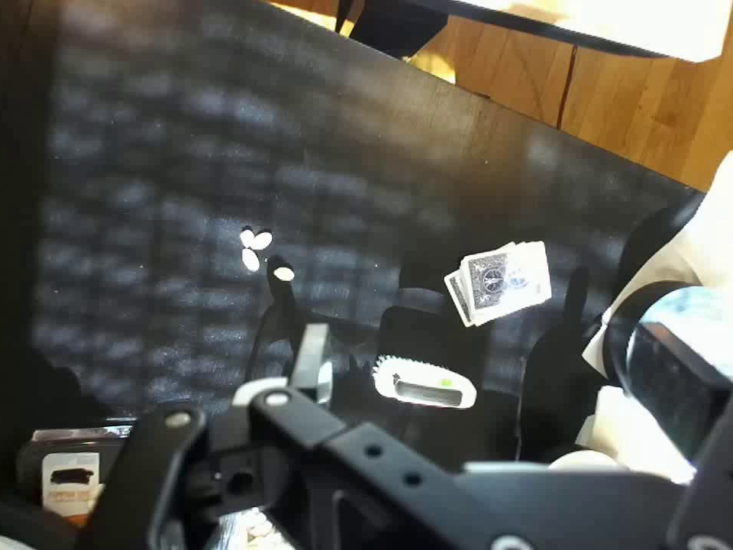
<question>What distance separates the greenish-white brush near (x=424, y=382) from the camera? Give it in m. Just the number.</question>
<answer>0.566</answer>
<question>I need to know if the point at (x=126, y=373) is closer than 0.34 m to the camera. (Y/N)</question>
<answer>N</answer>
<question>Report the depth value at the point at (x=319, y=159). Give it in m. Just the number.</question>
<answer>0.564</answer>
